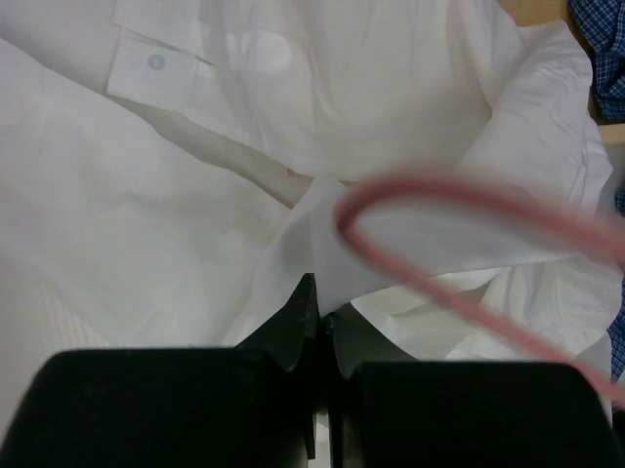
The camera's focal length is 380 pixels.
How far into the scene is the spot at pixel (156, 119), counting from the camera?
29.0 centimetres.

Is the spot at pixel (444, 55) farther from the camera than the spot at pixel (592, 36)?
No.

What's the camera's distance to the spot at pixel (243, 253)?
31.1 centimetres.

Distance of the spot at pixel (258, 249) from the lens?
31.4 centimetres.

